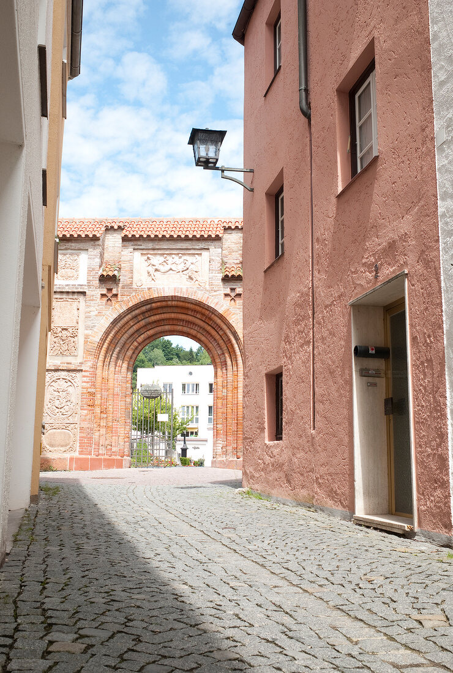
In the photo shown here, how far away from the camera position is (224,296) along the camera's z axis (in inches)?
825

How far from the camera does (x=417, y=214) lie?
5.18 meters

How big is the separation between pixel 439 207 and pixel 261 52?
7.39 meters

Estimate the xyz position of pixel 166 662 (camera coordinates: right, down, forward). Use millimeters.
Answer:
(-224, 1213, 2479)

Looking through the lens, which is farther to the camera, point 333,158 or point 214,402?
point 214,402

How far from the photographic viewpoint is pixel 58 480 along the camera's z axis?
1395cm

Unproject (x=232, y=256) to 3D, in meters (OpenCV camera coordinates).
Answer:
(0.20, -2.54, 20.98)

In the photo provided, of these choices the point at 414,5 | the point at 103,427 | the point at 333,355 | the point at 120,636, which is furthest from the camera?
the point at 103,427

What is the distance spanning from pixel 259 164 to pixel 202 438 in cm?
4690

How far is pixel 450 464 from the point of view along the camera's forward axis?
15.0ft

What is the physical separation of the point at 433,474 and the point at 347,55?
4482 mm

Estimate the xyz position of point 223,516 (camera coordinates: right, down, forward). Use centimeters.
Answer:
(-3, 188, 695)

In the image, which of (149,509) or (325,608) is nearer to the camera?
(325,608)

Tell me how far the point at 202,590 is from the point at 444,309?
256 cm

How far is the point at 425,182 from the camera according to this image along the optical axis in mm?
5078

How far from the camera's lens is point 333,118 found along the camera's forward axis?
24.1 feet

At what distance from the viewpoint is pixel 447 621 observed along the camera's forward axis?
2908mm

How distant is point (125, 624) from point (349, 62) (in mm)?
5938

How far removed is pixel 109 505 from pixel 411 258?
5067 millimetres

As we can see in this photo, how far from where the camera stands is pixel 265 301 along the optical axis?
32.4 ft

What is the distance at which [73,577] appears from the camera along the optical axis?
3873 mm

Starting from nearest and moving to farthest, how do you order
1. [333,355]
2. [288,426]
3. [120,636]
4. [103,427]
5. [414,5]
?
[120,636], [414,5], [333,355], [288,426], [103,427]

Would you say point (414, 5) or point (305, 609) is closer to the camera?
point (305, 609)
